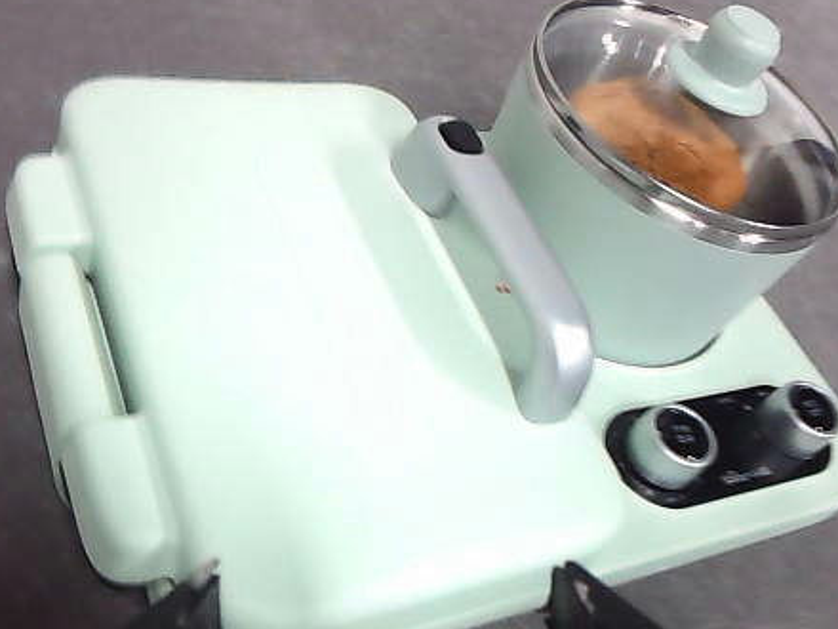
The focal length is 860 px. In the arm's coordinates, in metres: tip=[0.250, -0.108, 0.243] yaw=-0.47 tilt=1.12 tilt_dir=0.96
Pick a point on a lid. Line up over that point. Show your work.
Lid: at (667, 103)
Going straight down, the gripper lands: below the image
Gap right in the image ≈ 0.144 m
Gap up in the image ≈ 0.289 m
Image right, in the arm's axes = (cos(yaw), sin(yaw)) = (cos(-0.47), sin(-0.47)) = (0.892, -0.453)
Image up, in the arm's axes = (-sin(yaw), cos(yaw)) = (0.453, 0.892)
Move = gap right * image right + gap up * image up = 0.144 * (0.892, -0.453) + 0.289 * (0.453, 0.892) = (0.259, 0.193) m
Target = tip + move = (0.250, -0.108) + (0.259, 0.193) = (0.509, 0.085) m
Distance to move = sqrt(0.259^2 + 0.193^2) = 0.323 m
Lined up before moving (within 0.02 m)? 0.323 >= 0.02, so no
